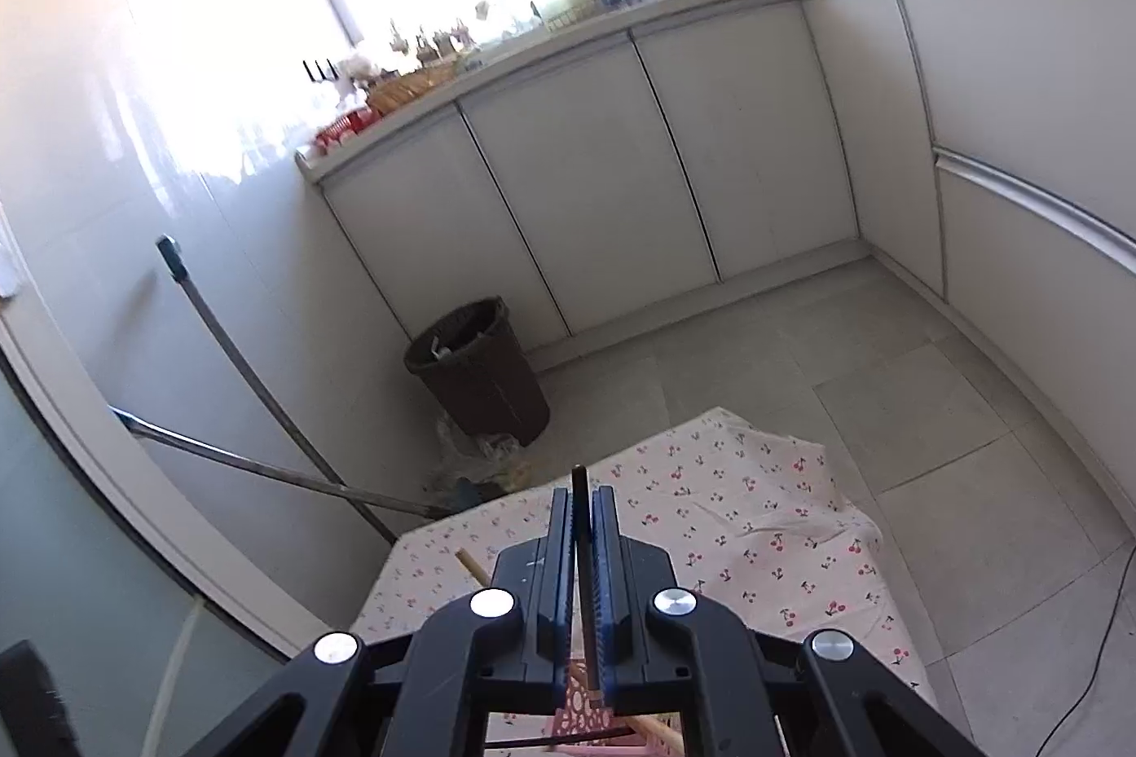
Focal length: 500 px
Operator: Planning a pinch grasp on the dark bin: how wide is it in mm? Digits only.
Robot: 212
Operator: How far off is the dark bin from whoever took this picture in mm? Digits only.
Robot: 1034
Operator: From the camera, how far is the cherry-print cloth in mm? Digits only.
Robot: 442
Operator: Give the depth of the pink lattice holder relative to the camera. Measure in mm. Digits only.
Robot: 287
